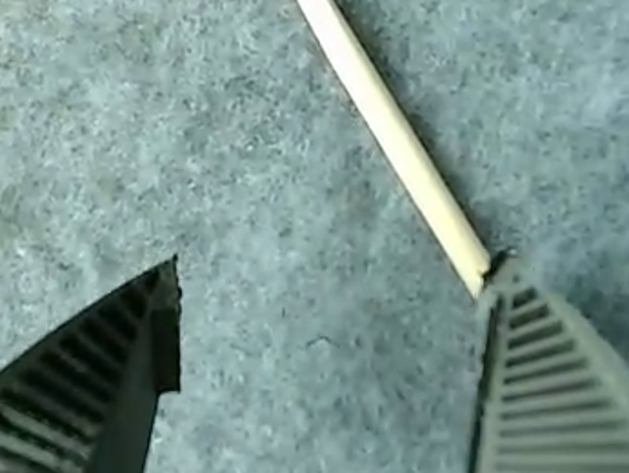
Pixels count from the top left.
The spot at pixel [115, 33] sits 143 millimetres from the camera.
Measured from the camera, the chopstick located at [373, 99] is 136 millimetres away.
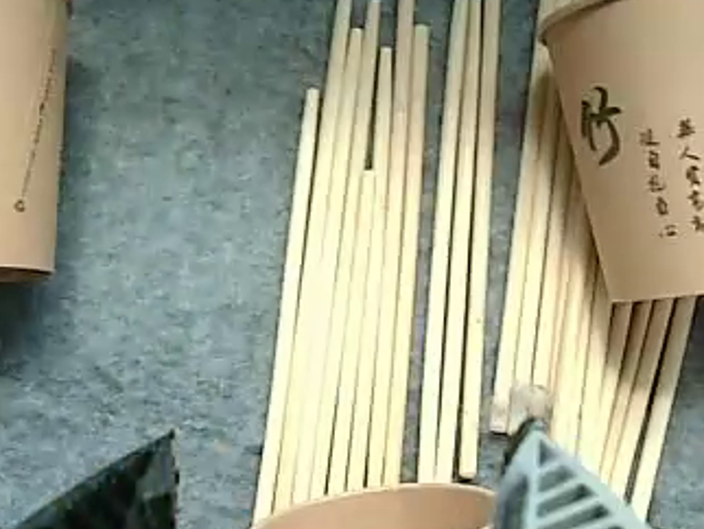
The wooden chopsticks located at [372, 228] sits 341 millimetres from the camera.
Measured from the camera, the overlapping cup located at [681, 121] is 307 millimetres away.
